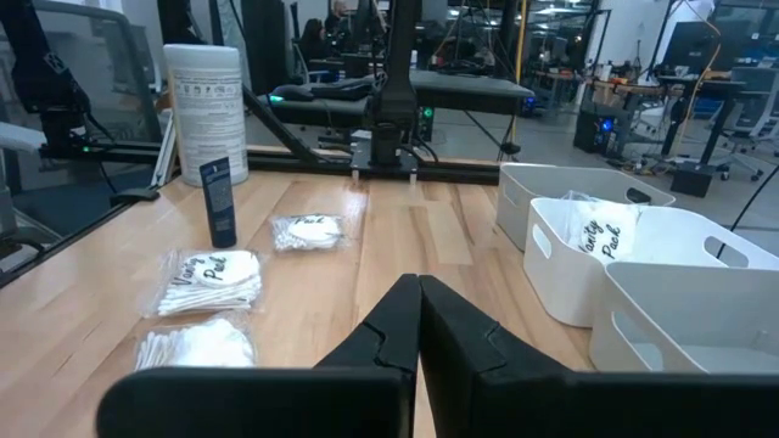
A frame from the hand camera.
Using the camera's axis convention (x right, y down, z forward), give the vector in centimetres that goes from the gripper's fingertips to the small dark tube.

(-19.8, -7.4, 32.1)

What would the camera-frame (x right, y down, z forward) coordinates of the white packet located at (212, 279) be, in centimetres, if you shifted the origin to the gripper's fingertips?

(-16.9, 3.4, 24.9)

